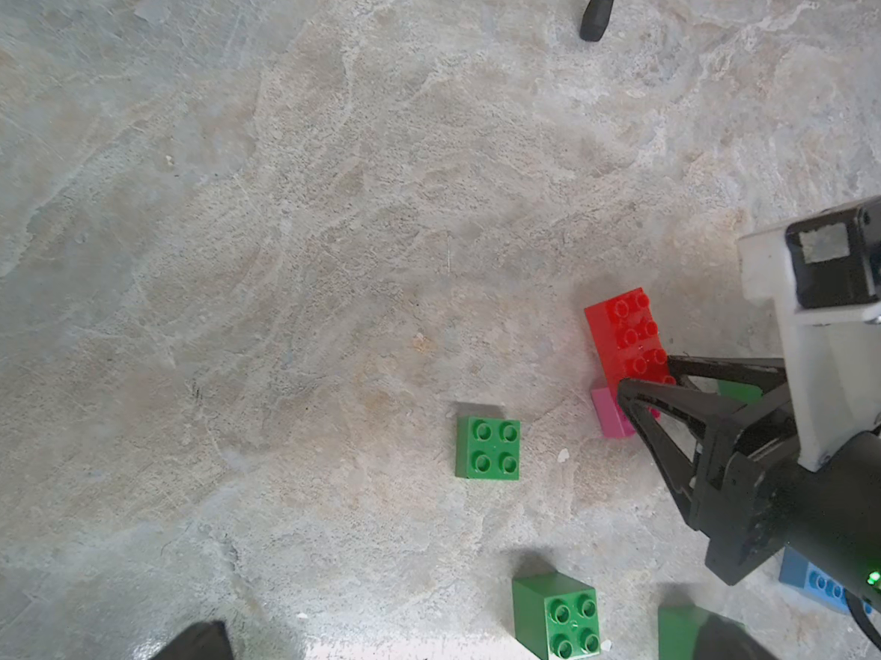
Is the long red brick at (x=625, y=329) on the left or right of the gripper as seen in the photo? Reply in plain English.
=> From what I can see, right.
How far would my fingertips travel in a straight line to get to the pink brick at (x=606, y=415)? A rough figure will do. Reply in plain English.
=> That's about 24 cm.
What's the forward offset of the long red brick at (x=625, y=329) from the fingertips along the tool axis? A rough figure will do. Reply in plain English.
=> Roughly 22 cm.
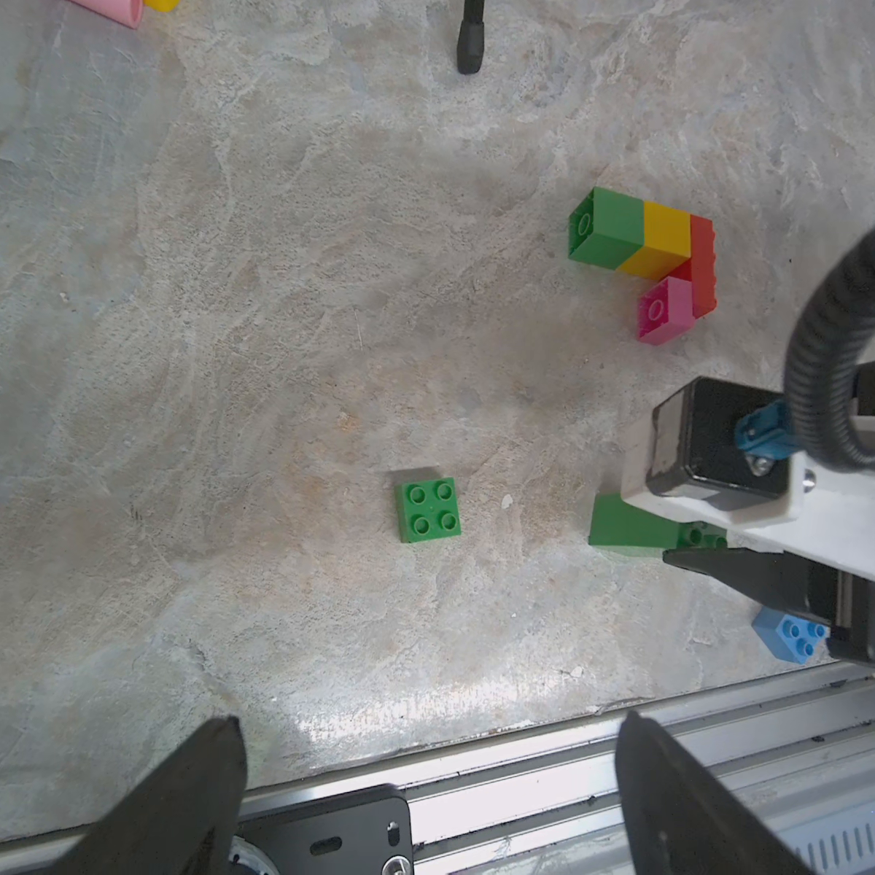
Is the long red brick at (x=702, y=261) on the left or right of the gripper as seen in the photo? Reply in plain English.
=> From what I can see, right.
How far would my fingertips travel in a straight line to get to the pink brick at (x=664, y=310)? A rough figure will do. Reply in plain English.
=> That's about 32 cm.
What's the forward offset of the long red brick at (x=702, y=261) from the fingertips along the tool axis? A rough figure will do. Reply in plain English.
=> Roughly 30 cm.
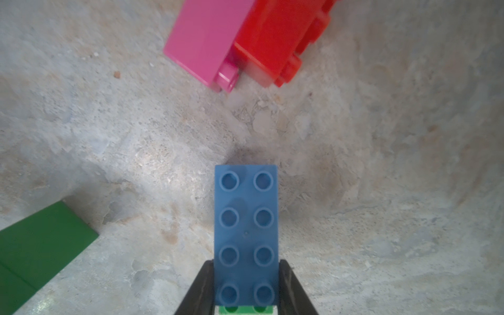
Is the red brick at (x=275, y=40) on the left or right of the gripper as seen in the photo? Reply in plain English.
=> From what I can see, right.
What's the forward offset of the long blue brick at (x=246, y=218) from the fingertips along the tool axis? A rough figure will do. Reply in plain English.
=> Roughly 1 cm.
